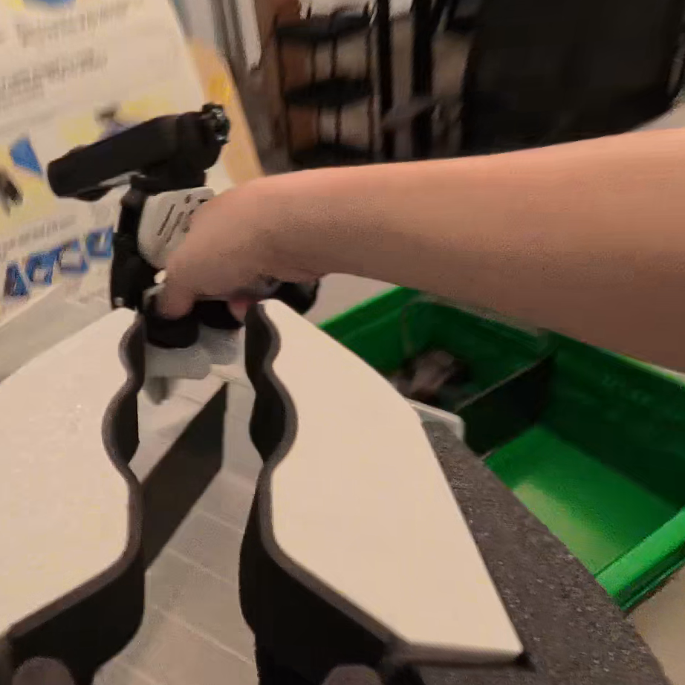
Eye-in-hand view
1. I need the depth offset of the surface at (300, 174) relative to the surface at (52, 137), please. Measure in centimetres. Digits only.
-18.5
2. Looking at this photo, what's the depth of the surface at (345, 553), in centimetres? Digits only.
7.4
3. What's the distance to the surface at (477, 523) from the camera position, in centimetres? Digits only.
8.3
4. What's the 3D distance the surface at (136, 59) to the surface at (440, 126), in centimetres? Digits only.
298.1
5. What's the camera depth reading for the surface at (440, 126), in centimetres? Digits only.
328.8
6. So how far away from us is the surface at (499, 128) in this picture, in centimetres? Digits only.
179.9
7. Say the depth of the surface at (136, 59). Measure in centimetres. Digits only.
50.2
